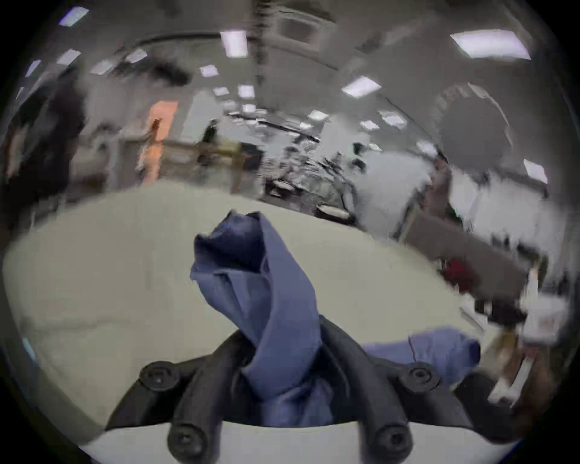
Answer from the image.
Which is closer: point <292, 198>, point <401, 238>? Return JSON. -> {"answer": "point <401, 238>"}
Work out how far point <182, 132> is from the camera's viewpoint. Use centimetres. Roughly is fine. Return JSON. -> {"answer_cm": 480}
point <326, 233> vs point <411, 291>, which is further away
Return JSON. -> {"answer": "point <326, 233>"}
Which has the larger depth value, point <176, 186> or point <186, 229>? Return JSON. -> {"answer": "point <176, 186>"}
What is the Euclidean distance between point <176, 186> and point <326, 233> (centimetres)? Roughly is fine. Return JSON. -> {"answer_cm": 94}
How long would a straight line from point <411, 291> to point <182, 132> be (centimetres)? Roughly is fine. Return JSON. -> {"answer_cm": 730}
